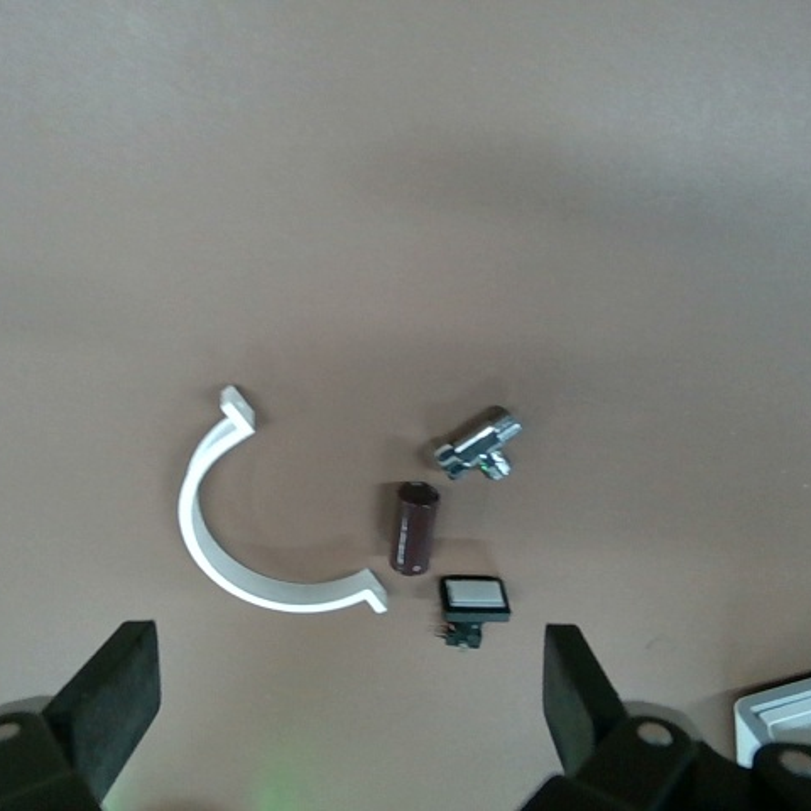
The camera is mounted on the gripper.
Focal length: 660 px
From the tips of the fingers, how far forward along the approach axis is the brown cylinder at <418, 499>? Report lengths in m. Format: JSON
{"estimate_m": 0.28}
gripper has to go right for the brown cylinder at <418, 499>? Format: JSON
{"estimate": true}
